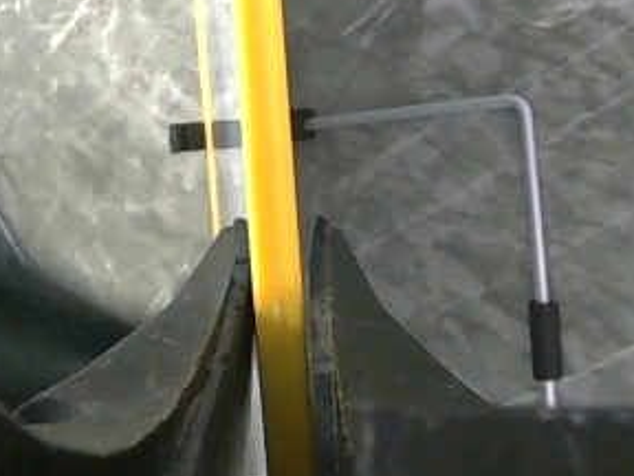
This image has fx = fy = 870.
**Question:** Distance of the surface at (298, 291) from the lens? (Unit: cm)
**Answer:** Depth: 10.9 centimeters.

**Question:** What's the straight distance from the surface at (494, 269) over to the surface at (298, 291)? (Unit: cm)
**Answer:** It's about 21.8 centimeters.

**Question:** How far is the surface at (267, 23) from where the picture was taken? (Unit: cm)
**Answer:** It's about 10.9 centimeters away.

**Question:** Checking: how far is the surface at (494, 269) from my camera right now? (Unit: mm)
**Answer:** Depth: 317 millimeters.

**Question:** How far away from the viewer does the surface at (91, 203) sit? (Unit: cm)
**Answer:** I'd say 48.7 centimeters.

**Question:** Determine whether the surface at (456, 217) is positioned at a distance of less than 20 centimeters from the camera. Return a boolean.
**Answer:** False

